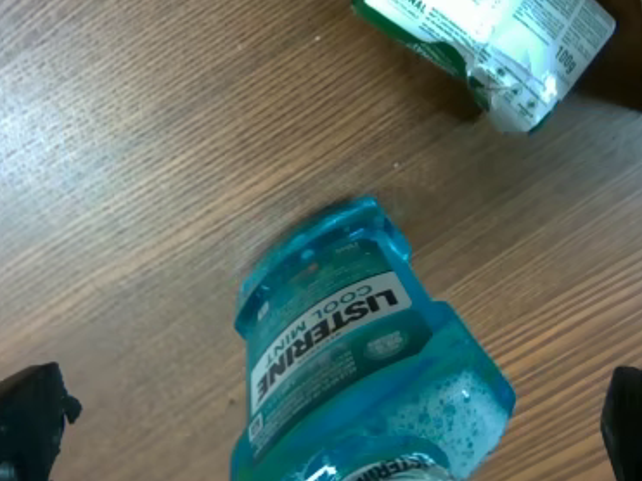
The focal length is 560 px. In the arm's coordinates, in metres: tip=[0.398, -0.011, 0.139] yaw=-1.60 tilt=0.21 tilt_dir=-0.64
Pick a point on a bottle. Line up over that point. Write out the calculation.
Bottle: pixel (345, 367)
Spot straight below the gripper: (292, 172)
Gap right in the image ~ 0.008 m
Gap up in the image ~ -0.021 m
Image right, in the arm's axes = (cos(yaw), sin(yaw)) = (cos(-1.60), sin(-1.60)) = (-0.029, -1.000)
Image up, in the arm's axes = (-sin(yaw), cos(yaw)) = (1.000, -0.029)
Move = gap right * image right + gap up * image up = 0.008 * (-0.029, -1.000) + (-0.021) * (1.000, -0.029) = (-0.021, -0.007) m
Goal = tip + move = (0.398, -0.011) + (-0.021, -0.007) = (0.377, -0.018) m
Length of the move = sqrt((-0.021)**2 + (-0.007)**2) = 0.022 m
Already lined up (within 0.02 m)? 0.022 >= 0.02, so no
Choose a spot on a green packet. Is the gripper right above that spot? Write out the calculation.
Green packet: pixel (490, 4)
Spot straight below the gripper: (292, 172)
Gap right in the image ~ 0.070 m
Gap up in the image ~ 0.068 m
Image right, in the arm's axes = (cos(yaw), sin(yaw)) = (cos(-1.60), sin(-1.60)) = (-0.029, -1.000)
Image up, in the arm's axes = (-sin(yaw), cos(yaw)) = (1.000, -0.029)
Move = gap right * image right + gap up * image up = 0.070 * (-0.029, -1.000) + 0.068 * (1.000, -0.029) = (0.066, -0.072) m
Goal = tip + move = (0.398, -0.011) + (0.066, -0.072) = (0.464, -0.083) m
Length of the move = sqrt(0.066**2 + (-0.072)**2) = 0.098 m
Lined up (within 0.02 m)? 0.098 >= 0.02, so no
